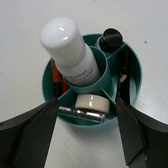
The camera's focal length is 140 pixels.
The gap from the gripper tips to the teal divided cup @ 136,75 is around 10.3 cm.
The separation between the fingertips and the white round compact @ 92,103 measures 2.8 cm.
